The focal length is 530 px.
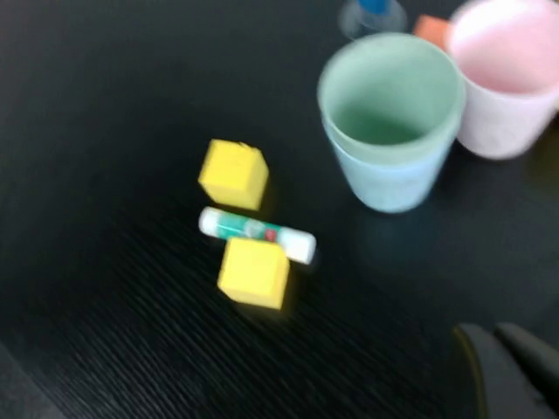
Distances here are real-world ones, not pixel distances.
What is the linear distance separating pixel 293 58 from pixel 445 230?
0.661ft

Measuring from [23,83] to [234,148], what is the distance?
256 mm

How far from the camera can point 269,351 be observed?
1.210 ft

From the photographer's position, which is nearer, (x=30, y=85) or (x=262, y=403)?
(x=262, y=403)

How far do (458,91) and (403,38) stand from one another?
0.046m

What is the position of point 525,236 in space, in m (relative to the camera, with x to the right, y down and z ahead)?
(0.175, 0.015, 0.368)

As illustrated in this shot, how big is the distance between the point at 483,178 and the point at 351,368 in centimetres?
17.0

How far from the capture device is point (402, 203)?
0.378m

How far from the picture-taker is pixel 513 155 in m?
0.394

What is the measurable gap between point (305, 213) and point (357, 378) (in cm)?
12.6

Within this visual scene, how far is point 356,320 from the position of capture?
0.366 m

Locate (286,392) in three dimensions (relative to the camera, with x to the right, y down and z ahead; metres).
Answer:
(0.010, 0.119, 0.356)

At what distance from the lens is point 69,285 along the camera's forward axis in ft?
1.366

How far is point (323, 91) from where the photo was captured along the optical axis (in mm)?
310

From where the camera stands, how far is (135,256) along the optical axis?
16.39 inches

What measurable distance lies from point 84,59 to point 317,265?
0.308 metres

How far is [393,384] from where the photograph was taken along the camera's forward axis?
34.6 cm

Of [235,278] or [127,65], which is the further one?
[127,65]

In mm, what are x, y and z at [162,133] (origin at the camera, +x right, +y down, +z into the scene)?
(-95, -71, 459)

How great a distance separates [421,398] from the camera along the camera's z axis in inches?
13.38
